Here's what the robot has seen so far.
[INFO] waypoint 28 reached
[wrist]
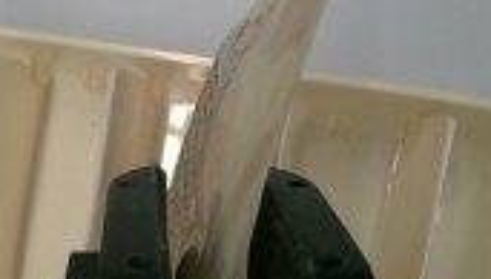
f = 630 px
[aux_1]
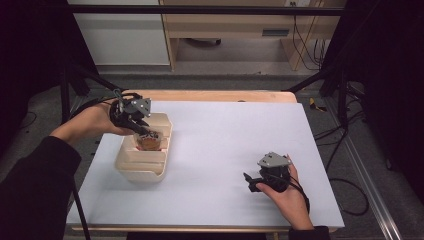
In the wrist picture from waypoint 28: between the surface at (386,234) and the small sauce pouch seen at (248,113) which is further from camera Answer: the surface at (386,234)
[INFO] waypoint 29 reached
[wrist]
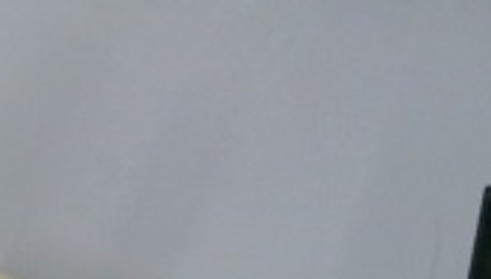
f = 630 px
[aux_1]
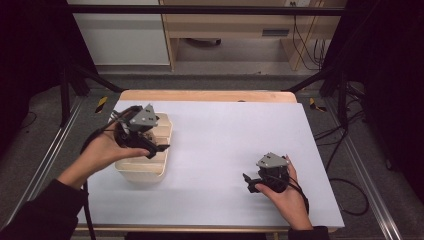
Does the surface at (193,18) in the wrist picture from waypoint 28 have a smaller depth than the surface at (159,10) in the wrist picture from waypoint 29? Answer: yes
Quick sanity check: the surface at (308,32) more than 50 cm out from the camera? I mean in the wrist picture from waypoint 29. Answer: no
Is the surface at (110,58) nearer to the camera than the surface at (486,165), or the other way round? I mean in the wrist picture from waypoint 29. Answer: the surface at (486,165)
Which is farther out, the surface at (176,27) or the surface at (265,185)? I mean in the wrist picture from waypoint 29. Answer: the surface at (176,27)
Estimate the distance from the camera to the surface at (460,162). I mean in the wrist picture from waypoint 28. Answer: 25.4 cm
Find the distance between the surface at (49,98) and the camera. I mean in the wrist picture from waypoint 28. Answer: 26.1 cm
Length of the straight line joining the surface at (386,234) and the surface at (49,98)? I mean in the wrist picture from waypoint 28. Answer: 14.8 cm
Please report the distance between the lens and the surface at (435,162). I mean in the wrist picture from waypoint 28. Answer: 20.9 cm
